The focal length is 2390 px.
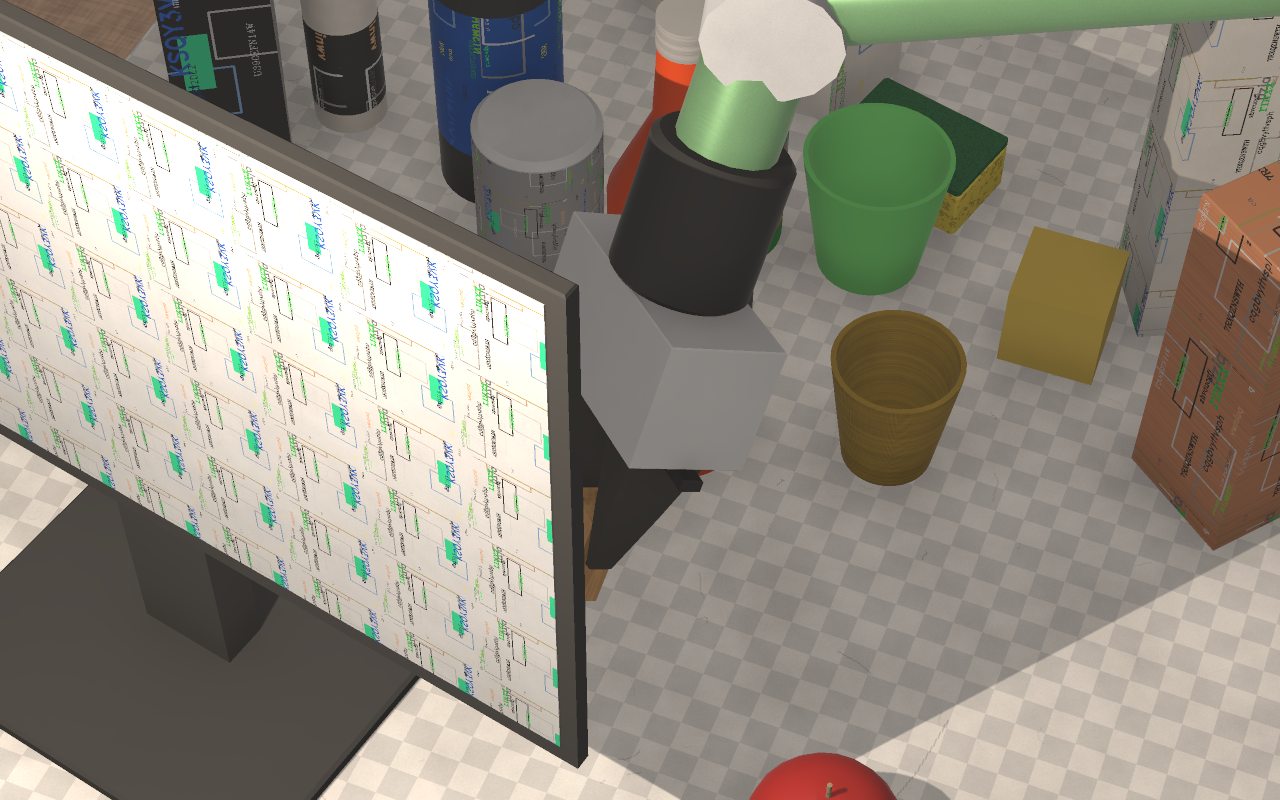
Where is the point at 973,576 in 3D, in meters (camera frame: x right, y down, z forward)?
(0.177, 0.094, 1.267)

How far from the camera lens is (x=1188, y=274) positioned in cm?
119.4

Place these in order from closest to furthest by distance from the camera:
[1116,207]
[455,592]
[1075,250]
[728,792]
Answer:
1. [455,592]
2. [728,792]
3. [1075,250]
4. [1116,207]

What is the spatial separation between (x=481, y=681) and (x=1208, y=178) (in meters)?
0.501

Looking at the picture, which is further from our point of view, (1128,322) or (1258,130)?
(1128,322)

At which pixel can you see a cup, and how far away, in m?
(894,378), 1.313 m

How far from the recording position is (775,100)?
983mm

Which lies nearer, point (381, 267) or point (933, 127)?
point (381, 267)

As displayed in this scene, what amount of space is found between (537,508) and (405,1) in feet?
2.350

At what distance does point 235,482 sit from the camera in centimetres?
104.8

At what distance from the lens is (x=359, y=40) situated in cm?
142.1

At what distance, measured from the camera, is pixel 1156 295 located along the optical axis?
4.415 feet

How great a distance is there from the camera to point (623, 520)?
107.4 centimetres

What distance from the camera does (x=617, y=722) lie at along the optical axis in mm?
1208

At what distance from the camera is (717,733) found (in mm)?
1204

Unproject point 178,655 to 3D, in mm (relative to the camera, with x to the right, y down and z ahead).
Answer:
(-236, 130, 1220)

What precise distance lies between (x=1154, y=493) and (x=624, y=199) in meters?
0.351

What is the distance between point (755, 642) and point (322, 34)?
1.501ft
